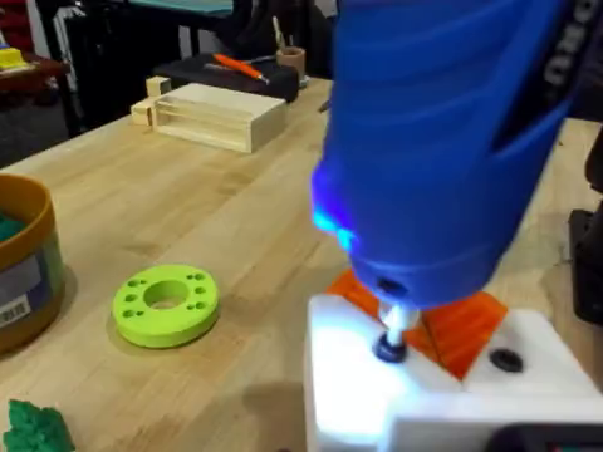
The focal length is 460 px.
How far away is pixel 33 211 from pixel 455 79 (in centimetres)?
40.1

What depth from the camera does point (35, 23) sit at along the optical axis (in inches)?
105.29

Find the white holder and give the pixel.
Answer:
(441, 376)

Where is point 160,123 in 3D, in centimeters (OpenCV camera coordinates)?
(-23.0, -16.6, 73.7)

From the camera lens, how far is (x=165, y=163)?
0.642m

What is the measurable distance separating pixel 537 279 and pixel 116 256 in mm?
420

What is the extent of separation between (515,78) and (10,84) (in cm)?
158.7

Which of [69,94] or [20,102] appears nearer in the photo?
[69,94]

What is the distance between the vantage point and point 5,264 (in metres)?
0.309

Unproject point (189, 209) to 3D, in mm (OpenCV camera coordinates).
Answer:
(-134, -20, 540)

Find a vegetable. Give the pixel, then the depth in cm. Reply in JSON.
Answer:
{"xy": [38, 425], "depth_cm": 27.2}

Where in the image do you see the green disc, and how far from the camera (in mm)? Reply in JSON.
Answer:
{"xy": [167, 303], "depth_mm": 398}

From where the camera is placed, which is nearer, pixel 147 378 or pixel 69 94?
pixel 147 378

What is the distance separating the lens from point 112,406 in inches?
12.40

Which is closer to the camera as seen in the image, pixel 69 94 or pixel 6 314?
pixel 6 314

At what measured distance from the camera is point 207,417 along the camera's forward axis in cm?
31.1

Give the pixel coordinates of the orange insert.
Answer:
(461, 329)

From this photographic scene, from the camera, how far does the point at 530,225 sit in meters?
0.543

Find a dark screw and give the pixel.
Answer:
[393,349]

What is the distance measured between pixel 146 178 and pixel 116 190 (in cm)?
4.4

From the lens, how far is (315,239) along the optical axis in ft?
1.640

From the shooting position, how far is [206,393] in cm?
32.8
